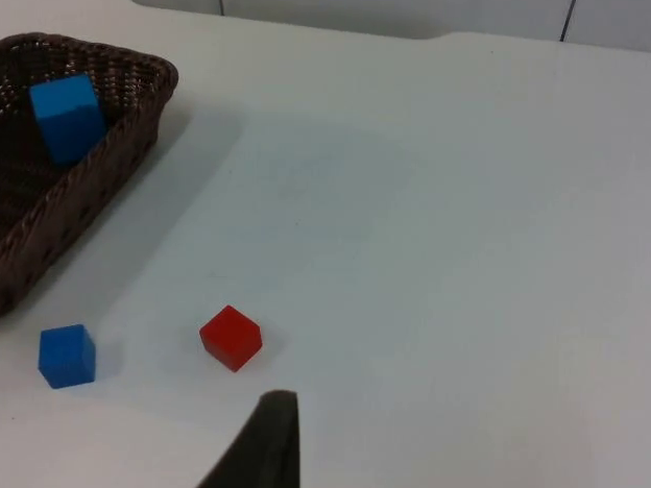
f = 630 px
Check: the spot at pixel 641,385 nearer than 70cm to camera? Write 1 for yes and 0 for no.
1

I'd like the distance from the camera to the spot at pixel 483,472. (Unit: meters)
0.383m

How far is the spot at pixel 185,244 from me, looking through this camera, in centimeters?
51.3cm

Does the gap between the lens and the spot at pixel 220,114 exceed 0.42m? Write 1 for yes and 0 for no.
1

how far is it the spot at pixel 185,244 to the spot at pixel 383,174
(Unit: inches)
7.3in

